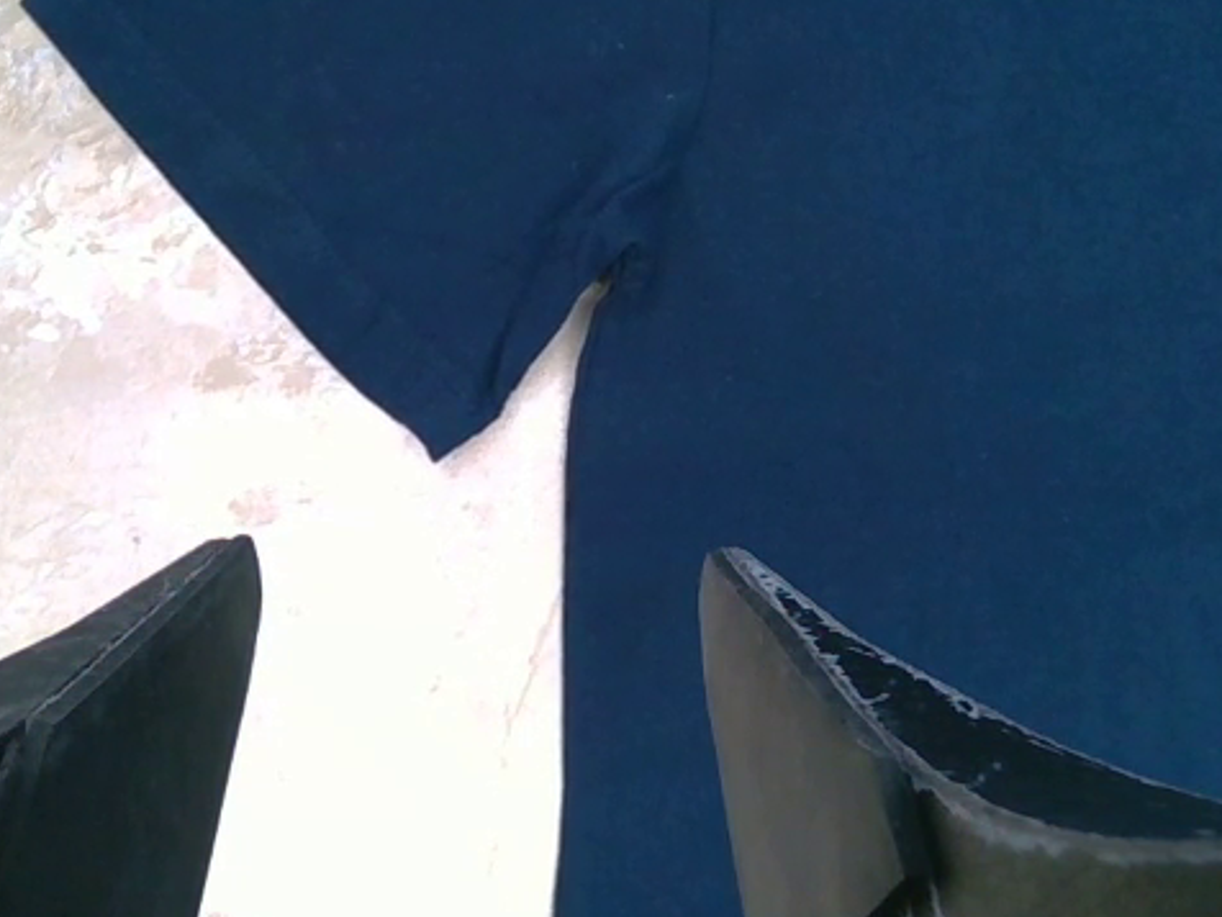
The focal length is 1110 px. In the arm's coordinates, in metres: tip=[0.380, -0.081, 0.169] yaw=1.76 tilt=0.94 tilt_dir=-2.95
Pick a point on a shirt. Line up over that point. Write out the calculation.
Shirt: at (1035, 88)
Going straight down, the gripper lands at: (502, 529)
Error right in the picture: about 0.148 m
Error up in the picture: about 0.122 m
Picture right, in the arm's axes = (cos(yaw), sin(yaw)) = (cos(1.76), sin(1.76)) = (-0.188, 0.982)
Picture up, in the arm's axes = (-sin(yaw), cos(yaw)) = (-0.982, -0.188)
Move = error right * picture right + error up * picture up = 0.148 * (-0.188, 0.982) + 0.122 * (-0.982, -0.188) = (-0.148, 0.122) m
Target = tip + move = (0.380, -0.081) + (-0.148, 0.122) = (0.232, 0.041) m
Distance to move = sqrt((-0.148)^2 + 0.122^2) = 0.192 m
Lined up to begin with (within 0.02 m)? 0.192 >= 0.02, so no
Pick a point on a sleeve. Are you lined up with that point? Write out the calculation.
Sleeve: at (378, 19)
Going straight down, the gripper lands at: (502, 529)
Error right in the picture: about -0.036 m
Error up in the picture: about 0.140 m
Picture right, in the arm's axes = (cos(yaw), sin(yaw)) = (cos(1.76), sin(1.76)) = (-0.188, 0.982)
Picture up, in the arm's axes = (-sin(yaw), cos(yaw)) = (-0.982, -0.188)
Move = error right * picture right + error up * picture up = -0.036 * (-0.188, 0.982) + 0.140 * (-0.982, -0.188) = (-0.131, -0.062) m
Target = tip + move = (0.380, -0.081) + (-0.131, -0.062) = (0.249, -0.143) m
Distance to move = sqrt((-0.131)^2 + (-0.062)^2) = 0.145 m
Lined up (within 0.02 m)? 0.145 >= 0.02, so no
